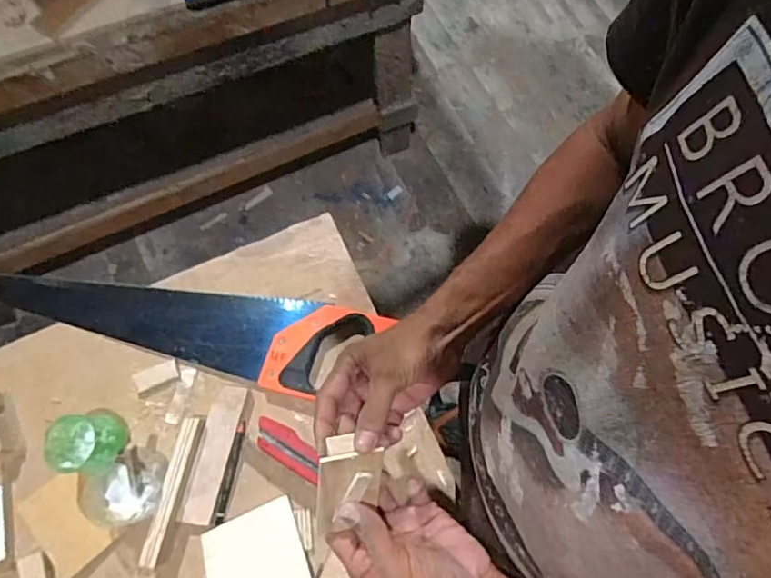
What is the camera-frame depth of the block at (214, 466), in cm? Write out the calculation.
Edges: (239, 387), (198, 528)
True size across the line of sight ~ 16.1 cm
Size in pixels = sqrt((239 - 198)**2 + (528 - 387)**2) = 147 px
Focal length ~ 530 px
Distance from the camera = focal length * true size / size in pixels = 530 * 16.1 / 147 = 58.0 cm
